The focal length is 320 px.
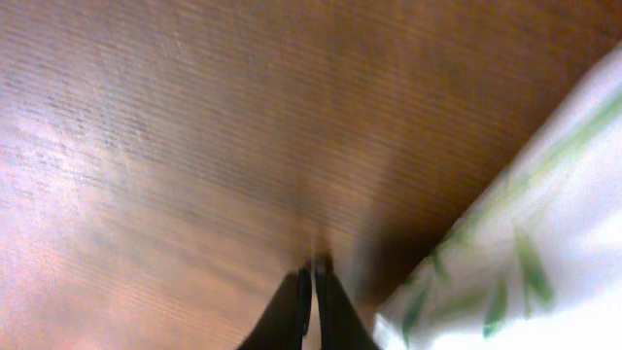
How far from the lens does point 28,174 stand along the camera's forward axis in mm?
101

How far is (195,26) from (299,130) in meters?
0.035

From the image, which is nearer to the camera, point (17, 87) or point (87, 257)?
point (17, 87)

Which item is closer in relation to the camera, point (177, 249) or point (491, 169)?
point (491, 169)

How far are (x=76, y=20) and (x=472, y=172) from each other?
0.106m

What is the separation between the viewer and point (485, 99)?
71 millimetres

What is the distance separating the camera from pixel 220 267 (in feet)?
0.338

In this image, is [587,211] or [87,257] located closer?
[587,211]

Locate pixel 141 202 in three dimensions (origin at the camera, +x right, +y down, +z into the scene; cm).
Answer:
(-5.2, 0.9, 9.8)

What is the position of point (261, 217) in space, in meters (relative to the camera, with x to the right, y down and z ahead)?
(-0.014, 0.013, 0.093)

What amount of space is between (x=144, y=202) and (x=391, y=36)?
0.277ft

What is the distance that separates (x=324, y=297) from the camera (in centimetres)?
7.6

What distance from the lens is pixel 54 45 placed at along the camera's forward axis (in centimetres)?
8.2

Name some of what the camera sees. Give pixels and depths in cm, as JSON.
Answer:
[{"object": "packet", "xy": [531, 242], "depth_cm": 7.0}]

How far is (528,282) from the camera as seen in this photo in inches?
2.80

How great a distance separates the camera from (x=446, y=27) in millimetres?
66

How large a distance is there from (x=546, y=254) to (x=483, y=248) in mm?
12

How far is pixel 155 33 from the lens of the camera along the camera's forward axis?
77mm
